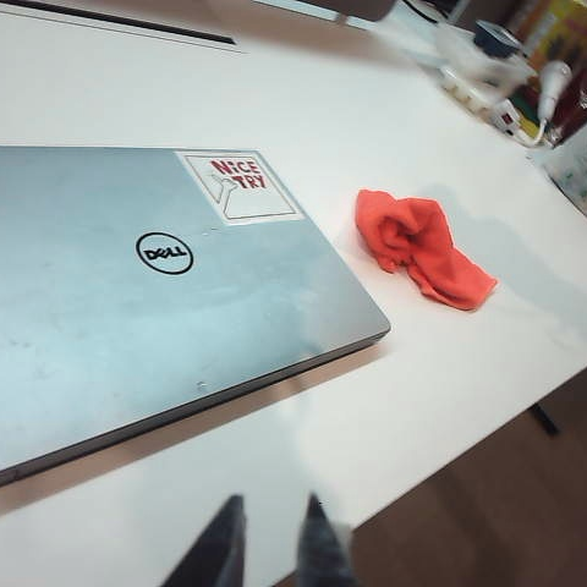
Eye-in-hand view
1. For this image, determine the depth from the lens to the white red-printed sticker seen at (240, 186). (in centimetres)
I'd estimate 50 cm.
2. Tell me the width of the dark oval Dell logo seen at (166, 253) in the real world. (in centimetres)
I'd estimate 4 cm.
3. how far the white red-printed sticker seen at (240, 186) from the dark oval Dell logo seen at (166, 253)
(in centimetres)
Roughly 13 cm.
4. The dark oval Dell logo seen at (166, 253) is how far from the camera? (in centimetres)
That's 40 cm.
